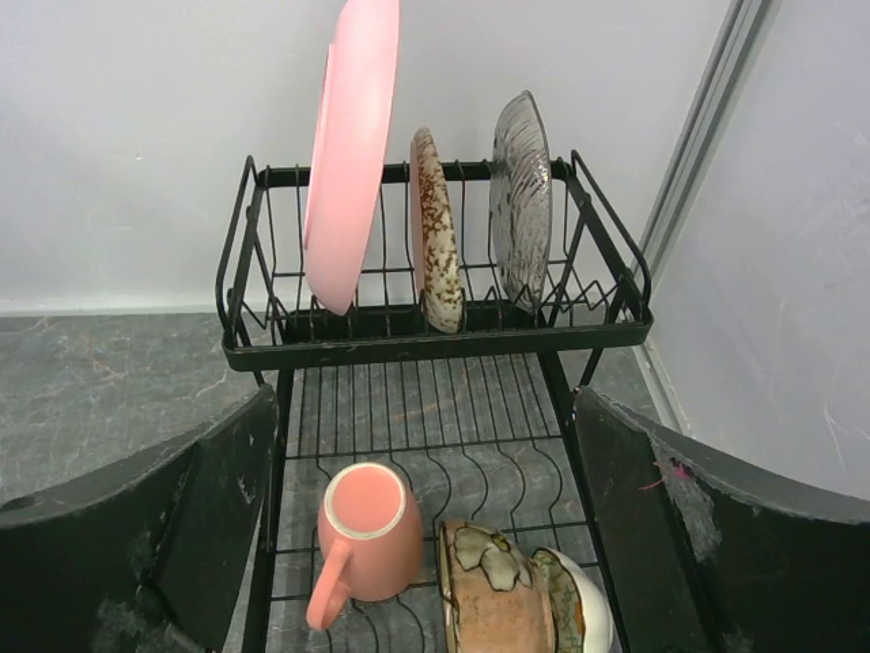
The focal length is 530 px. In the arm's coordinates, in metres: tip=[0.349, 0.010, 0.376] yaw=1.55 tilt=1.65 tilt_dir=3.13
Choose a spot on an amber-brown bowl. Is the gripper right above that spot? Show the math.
Amber-brown bowl: pixel (511, 600)
Spot straight below the gripper: below the image
Gap right in the image ~ 0.054 m
Gap up in the image ~ 0.020 m
Image right, in the arm's axes = (cos(yaw), sin(yaw)) = (cos(1.55), sin(1.55)) = (0.021, 1.000)
Image up, in the arm's axes = (-sin(yaw), cos(yaw)) = (-1.000, 0.021)
Move = gap right * image right + gap up * image up = 0.054 * (0.021, 1.000) + 0.020 * (-1.000, 0.021) = (-0.019, 0.054) m
Goal = tip + move = (0.349, 0.010) + (-0.019, 0.054) = (0.330, 0.064) m
Distance to move = sqrt((-0.019)**2 + 0.054**2) = 0.057 m
Lined up (within 0.02 m)? 0.057 >= 0.02, so no
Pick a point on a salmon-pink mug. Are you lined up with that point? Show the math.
Salmon-pink mug: pixel (366, 531)
Spot straight below the gripper: below the image
Gap right in the image ~ -0.040 m
Gap up in the image ~ 0.066 m
Image right, in the arm's axes = (cos(yaw), sin(yaw)) = (cos(1.55), sin(1.55)) = (0.021, 1.000)
Image up, in the arm's axes = (-sin(yaw), cos(yaw)) = (-1.000, 0.021)
Move = gap right * image right + gap up * image up = -0.040 * (0.021, 1.000) + 0.066 * (-1.000, 0.021) = (-0.067, -0.039) m
Goal = tip + move = (0.349, 0.010) + (-0.067, -0.039) = (0.282, -0.029) m
Distance to move = sqrt((-0.067)**2 + (-0.039)**2) = 0.078 m
Lined up (within 0.02 m)? 0.078 >= 0.02, so no
